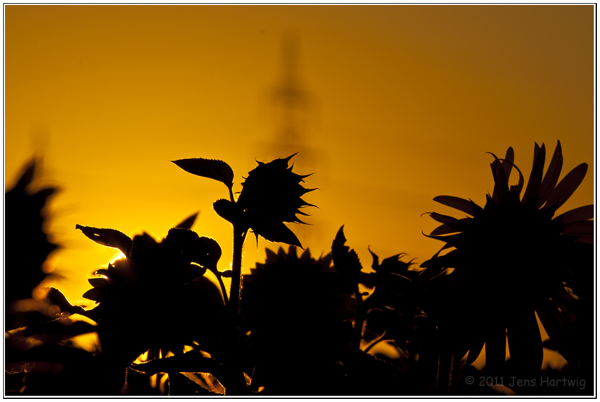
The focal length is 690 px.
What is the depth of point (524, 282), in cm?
82.6
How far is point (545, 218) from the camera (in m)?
0.854
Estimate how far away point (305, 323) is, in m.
0.866
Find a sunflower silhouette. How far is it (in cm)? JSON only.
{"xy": [513, 266], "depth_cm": 81.2}
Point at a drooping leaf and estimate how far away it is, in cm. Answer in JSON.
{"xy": [180, 364], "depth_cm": 76.1}
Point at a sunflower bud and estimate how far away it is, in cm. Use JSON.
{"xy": [274, 201], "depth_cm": 79.2}
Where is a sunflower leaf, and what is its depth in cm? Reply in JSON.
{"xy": [61, 328], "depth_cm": 79.1}
